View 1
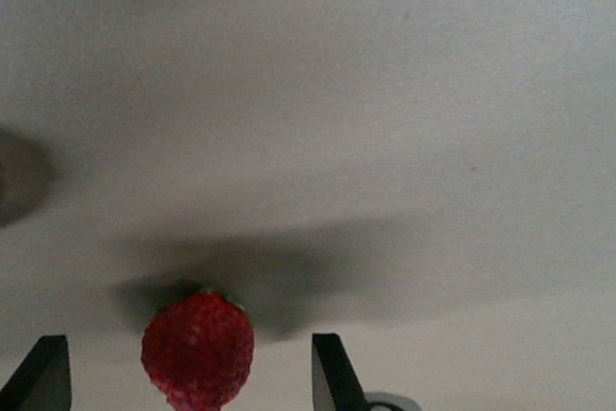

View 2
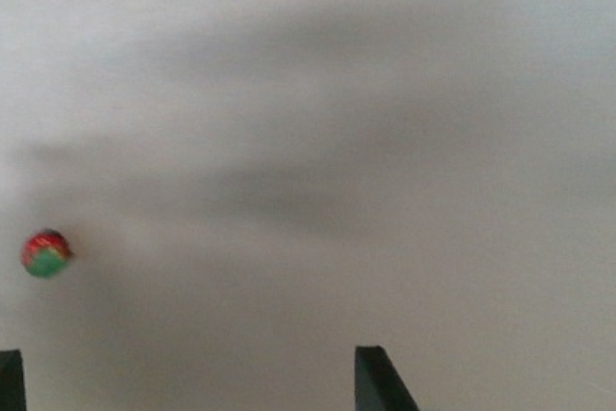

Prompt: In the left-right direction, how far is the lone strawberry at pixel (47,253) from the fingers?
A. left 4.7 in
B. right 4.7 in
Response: A

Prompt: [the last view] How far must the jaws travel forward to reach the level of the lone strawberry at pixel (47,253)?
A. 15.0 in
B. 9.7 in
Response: B

